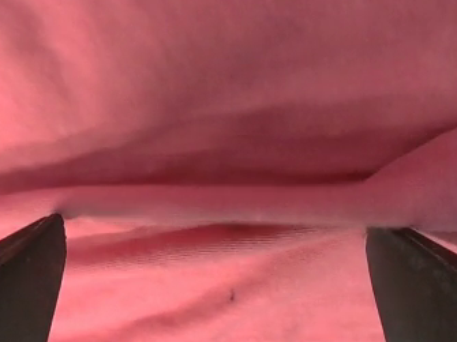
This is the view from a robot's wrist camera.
Query: If I wanted my jaws lined up with the cloth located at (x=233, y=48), how far would I slide sideways (metres)?
Result: right 0.005
Query: how far forward along the gripper's pointing direction is the cloth relative to the finger tips
Answer in metres. Number only.
Result: 0.025
